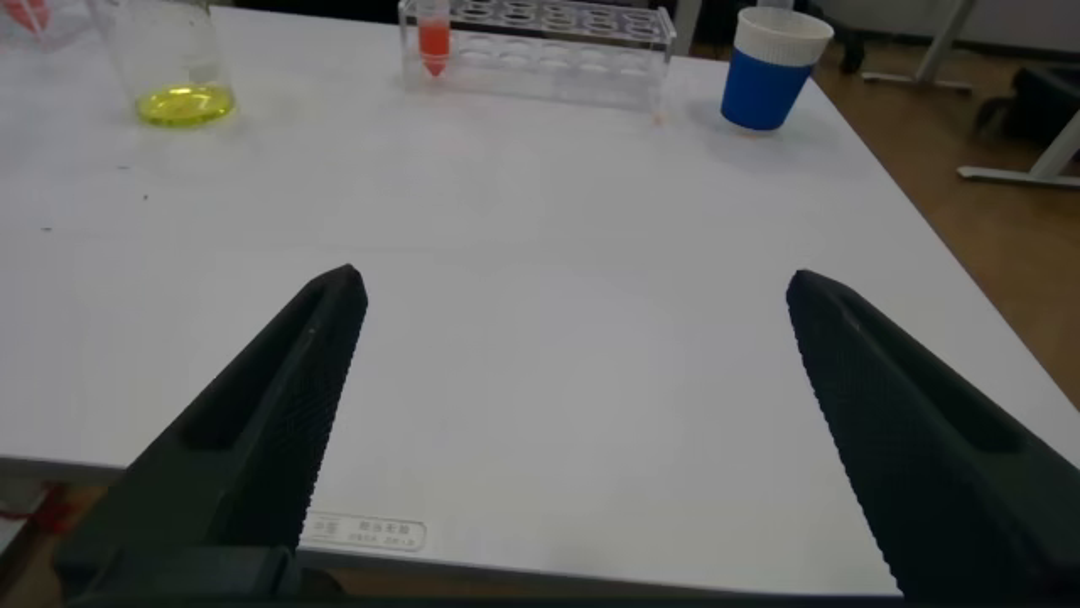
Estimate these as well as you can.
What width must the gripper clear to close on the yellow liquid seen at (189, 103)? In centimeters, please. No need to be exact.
approx. 3 cm
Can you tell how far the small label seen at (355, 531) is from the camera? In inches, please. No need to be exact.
approx. 9 in
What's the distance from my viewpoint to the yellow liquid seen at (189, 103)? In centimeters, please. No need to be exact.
approx. 42 cm
